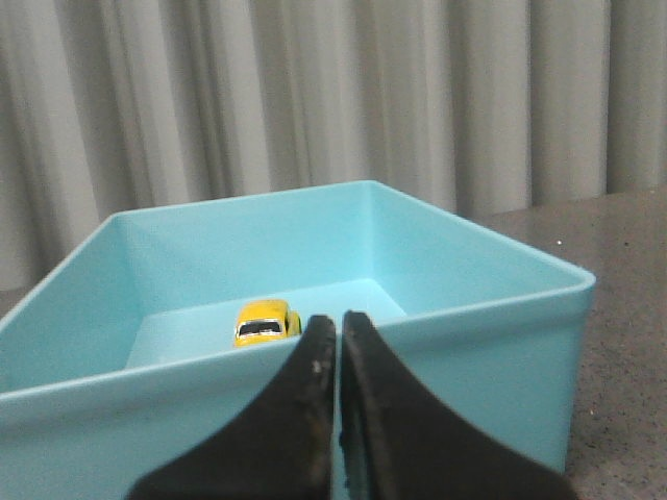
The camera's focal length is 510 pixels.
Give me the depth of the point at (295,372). Roughly 8.4 cm.
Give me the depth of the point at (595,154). Roughly 73.2 cm.
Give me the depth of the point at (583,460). Roughly 25.0 cm.
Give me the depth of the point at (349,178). Roughly 66.7 cm.
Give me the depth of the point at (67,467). Roughly 16.7 cm.
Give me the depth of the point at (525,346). Roughly 19.8 cm.
